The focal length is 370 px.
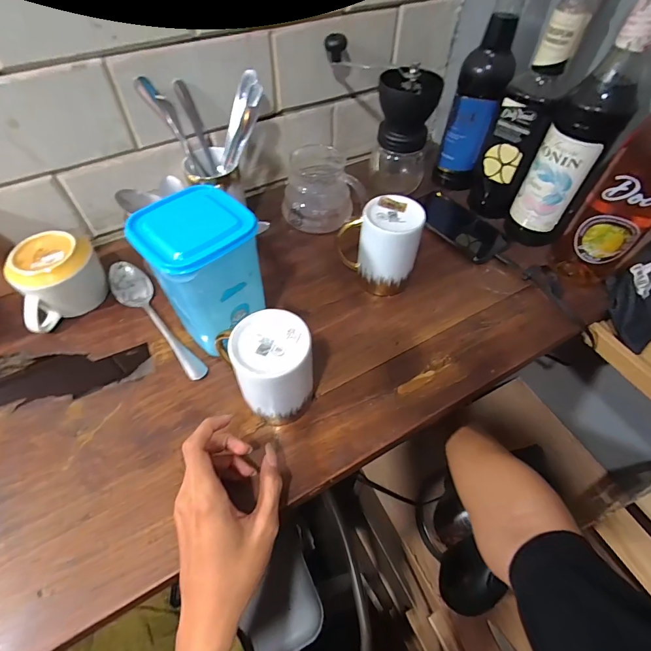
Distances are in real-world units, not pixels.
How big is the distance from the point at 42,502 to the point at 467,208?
639 millimetres

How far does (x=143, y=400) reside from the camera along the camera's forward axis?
0.385 meters

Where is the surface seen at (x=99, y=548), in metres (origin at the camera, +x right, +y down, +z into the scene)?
(-0.189, 0.187, 0.309)

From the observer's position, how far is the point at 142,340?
43.0 cm

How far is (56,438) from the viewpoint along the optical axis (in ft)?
1.193

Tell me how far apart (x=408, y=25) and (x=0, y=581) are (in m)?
0.808

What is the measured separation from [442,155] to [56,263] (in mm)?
543

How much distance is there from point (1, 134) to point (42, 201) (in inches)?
3.13

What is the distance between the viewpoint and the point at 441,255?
0.509m

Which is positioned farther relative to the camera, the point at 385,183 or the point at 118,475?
the point at 385,183

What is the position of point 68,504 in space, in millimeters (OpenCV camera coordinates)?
(-229, 160, 329)

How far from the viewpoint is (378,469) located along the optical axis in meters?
0.647

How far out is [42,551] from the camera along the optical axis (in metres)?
0.308

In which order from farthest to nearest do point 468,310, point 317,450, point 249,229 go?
point 468,310 > point 317,450 > point 249,229

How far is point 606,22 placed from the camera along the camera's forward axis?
0.407 metres

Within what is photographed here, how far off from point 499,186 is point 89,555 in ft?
2.061

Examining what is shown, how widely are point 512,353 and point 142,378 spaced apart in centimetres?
41.3

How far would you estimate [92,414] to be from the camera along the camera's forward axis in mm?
375

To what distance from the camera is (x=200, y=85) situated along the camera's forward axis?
0.452 metres

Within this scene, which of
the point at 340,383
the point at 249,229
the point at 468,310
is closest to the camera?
the point at 249,229

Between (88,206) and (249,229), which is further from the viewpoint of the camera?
(88,206)

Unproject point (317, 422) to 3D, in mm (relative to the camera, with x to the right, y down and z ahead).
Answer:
(-8, 99, 378)

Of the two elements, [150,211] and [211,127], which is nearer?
[150,211]
